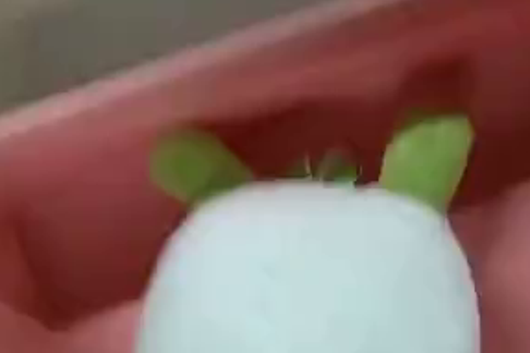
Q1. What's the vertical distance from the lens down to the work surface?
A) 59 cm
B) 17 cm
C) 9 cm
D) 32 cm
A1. D)

